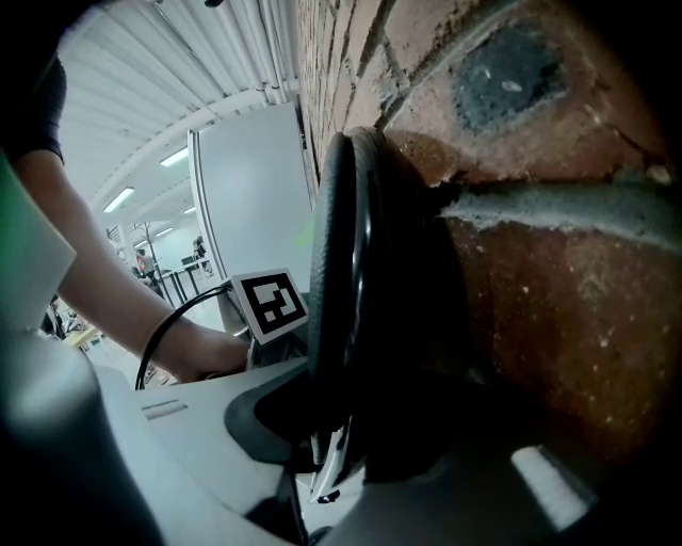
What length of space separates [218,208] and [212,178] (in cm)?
14.7

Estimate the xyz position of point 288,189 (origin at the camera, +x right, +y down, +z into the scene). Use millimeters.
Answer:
(-225, -386, 634)

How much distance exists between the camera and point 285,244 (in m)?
0.71

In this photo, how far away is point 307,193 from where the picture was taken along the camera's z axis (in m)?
0.65

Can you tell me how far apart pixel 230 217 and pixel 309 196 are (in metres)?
0.37

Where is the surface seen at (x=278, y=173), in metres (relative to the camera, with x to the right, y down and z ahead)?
(-0.266, -0.453, 0.604)

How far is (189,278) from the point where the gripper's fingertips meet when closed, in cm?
451.2

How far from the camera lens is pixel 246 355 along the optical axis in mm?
106

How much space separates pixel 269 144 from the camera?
1.818 ft

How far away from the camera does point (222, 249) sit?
26.22 inches

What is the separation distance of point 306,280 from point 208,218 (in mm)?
564

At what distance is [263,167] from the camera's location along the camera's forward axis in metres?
0.58

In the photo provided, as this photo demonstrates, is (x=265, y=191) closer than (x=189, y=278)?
Yes

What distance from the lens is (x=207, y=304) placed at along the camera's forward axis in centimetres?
247.7

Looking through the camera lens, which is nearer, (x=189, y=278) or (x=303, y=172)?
(x=303, y=172)

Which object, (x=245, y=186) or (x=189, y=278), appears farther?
(x=189, y=278)

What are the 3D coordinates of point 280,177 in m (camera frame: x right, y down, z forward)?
(-0.257, -0.435, 0.612)

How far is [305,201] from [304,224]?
0.10 m

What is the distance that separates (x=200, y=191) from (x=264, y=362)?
2.862 feet

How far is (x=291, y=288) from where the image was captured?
15.9 centimetres

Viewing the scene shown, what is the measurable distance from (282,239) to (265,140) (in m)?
0.46

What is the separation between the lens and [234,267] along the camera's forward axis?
70.3 centimetres

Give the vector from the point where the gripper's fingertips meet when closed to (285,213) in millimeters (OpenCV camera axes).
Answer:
(-236, -337, 559)
